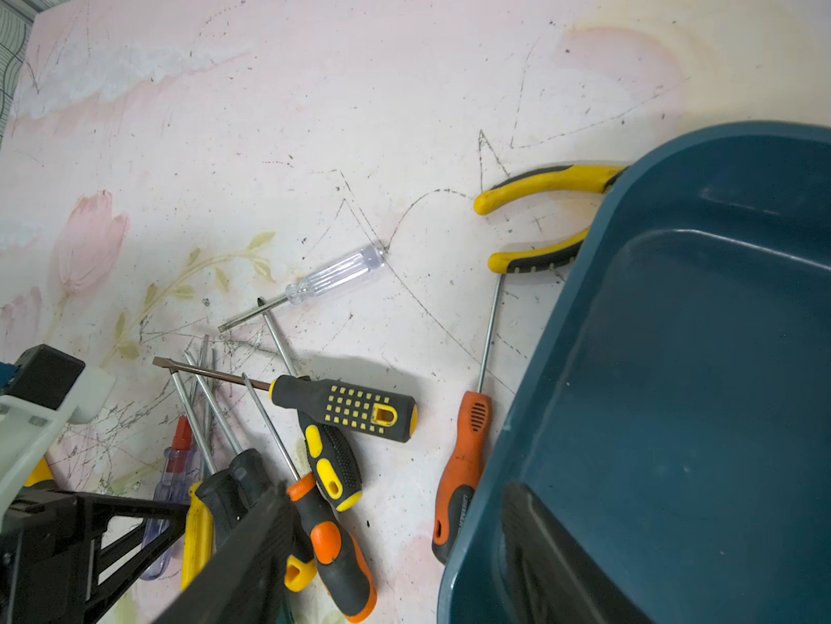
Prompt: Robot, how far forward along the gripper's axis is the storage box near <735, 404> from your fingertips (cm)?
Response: 7.1cm

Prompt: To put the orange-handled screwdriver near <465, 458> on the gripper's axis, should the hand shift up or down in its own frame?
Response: Down

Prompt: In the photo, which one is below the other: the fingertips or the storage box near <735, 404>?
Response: The fingertips

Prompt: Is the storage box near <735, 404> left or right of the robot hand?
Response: Right

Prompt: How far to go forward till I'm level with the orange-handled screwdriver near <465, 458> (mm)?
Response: 75mm

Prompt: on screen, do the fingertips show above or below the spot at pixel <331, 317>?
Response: Below

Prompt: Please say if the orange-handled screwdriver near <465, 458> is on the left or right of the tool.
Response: Right

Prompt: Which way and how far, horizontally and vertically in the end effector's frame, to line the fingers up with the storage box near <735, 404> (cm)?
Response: Right by 16.6cm, down by 2.8cm

